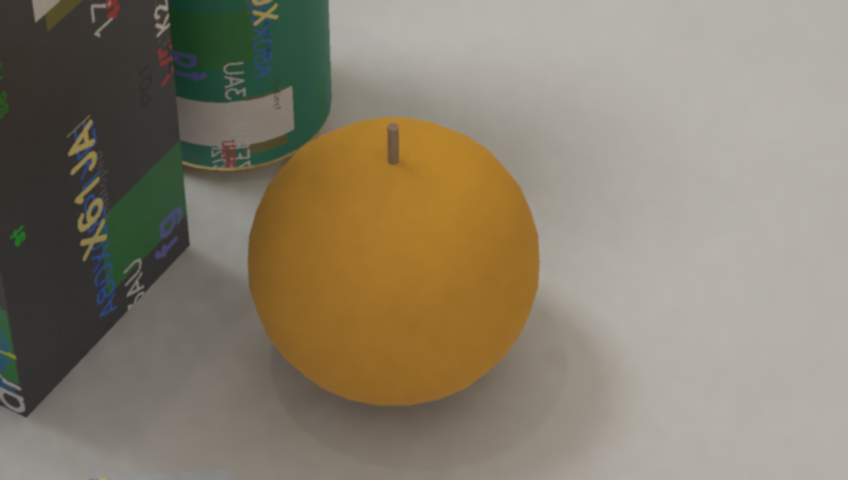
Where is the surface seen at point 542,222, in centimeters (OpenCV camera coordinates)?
(3.0, -0.4, 57.8)

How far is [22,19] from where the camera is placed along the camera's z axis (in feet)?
1.532

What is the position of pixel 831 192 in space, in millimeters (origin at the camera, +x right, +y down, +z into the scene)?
(105, -12, 586)

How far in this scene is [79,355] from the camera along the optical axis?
0.540 meters

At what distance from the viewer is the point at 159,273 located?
1.841 feet

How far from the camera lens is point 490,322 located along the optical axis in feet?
1.647

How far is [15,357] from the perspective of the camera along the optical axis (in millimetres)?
514

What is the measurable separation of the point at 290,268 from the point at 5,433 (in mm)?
82

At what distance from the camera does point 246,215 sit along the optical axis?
57.9cm

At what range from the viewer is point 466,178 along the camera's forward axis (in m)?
0.503

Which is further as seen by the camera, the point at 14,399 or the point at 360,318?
the point at 14,399

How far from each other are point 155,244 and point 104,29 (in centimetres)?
7.4

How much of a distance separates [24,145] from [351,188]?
7.1 cm

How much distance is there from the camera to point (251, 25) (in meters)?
0.554

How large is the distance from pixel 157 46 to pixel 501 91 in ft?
0.410

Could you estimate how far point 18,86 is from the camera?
47.5 cm

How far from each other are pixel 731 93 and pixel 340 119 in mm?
106

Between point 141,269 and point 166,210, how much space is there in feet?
0.051

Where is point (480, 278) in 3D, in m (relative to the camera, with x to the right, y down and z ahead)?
(0.012, 0.008, 0.497)
